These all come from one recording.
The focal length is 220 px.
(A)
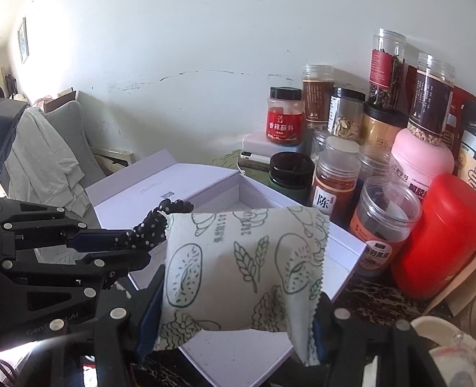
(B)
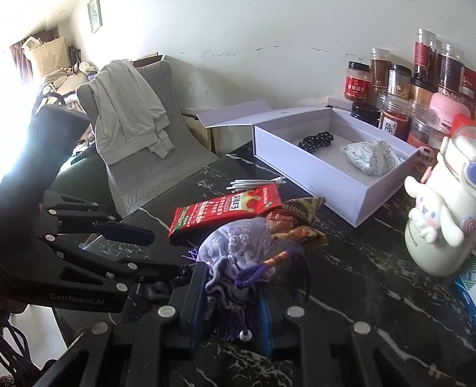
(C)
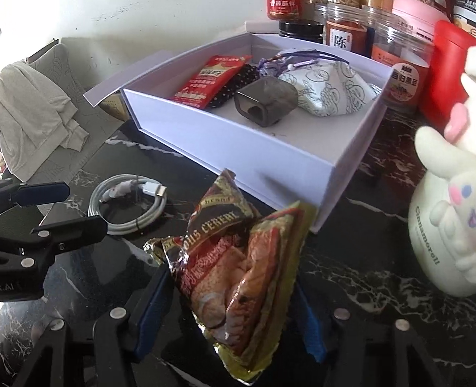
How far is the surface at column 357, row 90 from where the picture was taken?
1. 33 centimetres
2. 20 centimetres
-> 2
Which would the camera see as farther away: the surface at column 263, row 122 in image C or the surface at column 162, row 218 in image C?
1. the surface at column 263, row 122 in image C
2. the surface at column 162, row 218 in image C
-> 1
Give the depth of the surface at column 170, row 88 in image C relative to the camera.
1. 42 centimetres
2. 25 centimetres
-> 2
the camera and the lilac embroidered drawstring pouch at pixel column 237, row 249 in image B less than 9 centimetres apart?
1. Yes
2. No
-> 2
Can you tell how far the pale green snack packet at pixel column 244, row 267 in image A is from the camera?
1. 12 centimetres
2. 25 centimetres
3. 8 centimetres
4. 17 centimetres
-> 3
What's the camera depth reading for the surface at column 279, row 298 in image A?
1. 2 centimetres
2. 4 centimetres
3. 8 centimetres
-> 3
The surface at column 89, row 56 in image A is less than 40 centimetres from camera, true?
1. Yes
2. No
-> 2
